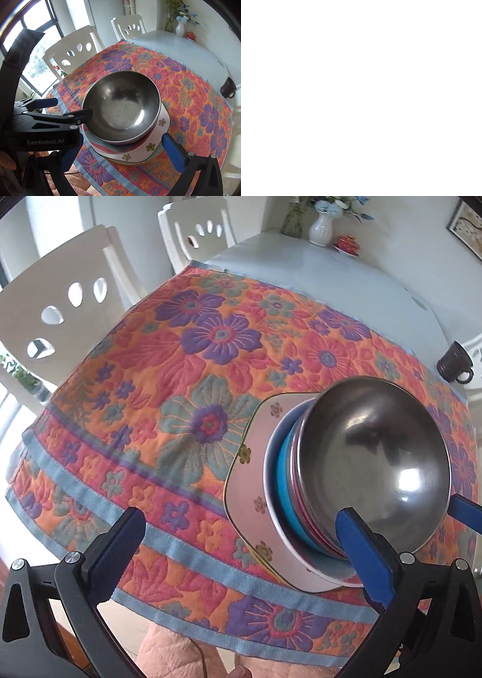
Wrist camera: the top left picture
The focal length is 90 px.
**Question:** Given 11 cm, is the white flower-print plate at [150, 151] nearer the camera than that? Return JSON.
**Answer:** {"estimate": false}

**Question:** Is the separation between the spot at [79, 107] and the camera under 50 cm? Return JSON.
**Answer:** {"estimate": true}

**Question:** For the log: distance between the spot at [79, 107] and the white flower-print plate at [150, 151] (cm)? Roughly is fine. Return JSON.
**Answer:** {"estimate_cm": 22}

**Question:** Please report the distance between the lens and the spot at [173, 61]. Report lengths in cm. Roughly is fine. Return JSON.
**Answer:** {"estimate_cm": 32}

